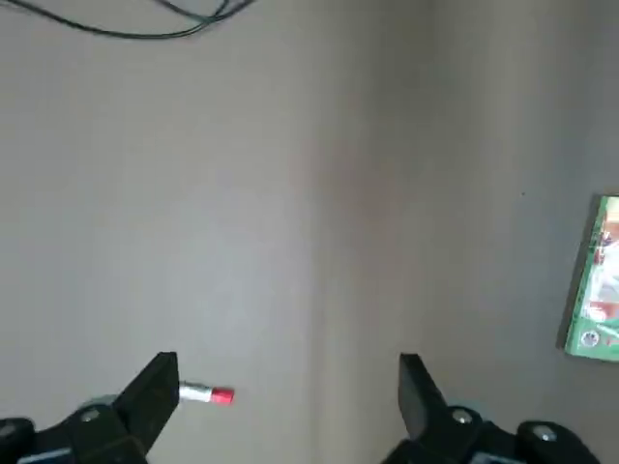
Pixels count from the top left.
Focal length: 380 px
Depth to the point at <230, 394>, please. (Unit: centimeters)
55.7 cm
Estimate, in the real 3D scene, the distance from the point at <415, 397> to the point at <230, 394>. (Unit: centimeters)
50.4 cm
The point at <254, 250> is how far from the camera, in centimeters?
52.8 cm
